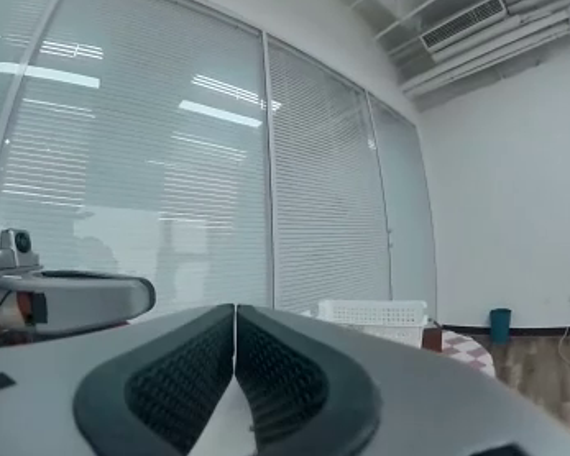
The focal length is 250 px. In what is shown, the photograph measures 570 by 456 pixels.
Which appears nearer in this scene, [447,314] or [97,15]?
[97,15]

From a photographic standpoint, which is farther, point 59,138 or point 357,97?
point 357,97

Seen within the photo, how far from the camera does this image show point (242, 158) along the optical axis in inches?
42.66

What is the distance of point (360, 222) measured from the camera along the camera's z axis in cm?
166.7

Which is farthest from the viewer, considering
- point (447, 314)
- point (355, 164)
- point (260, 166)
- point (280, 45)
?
point (447, 314)

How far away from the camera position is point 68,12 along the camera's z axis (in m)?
0.536

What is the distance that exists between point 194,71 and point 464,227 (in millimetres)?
2965

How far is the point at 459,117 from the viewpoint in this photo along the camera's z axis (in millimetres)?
2513

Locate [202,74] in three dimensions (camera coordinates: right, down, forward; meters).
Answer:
(-0.365, -0.710, 0.966)

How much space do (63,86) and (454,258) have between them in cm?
347.7

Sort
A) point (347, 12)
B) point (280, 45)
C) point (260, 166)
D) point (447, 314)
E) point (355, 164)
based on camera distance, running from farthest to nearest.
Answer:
point (447, 314), point (347, 12), point (355, 164), point (280, 45), point (260, 166)

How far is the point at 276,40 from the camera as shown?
51.08 inches

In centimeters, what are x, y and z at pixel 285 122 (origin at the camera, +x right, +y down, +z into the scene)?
(1.2, -57.6, 128.1)

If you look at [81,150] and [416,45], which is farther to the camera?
[416,45]

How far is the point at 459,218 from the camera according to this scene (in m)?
2.581

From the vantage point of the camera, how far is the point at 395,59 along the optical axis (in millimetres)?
2569

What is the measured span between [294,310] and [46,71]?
1.488 meters

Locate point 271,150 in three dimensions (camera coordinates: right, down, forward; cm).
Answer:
(-6.0, -38.7, 119.4)

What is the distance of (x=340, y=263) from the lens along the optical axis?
1.491m

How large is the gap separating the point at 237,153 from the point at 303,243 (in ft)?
1.851

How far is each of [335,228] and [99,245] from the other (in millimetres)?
1209

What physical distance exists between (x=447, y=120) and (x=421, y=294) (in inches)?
78.61

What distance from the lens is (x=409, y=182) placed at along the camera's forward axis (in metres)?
2.330
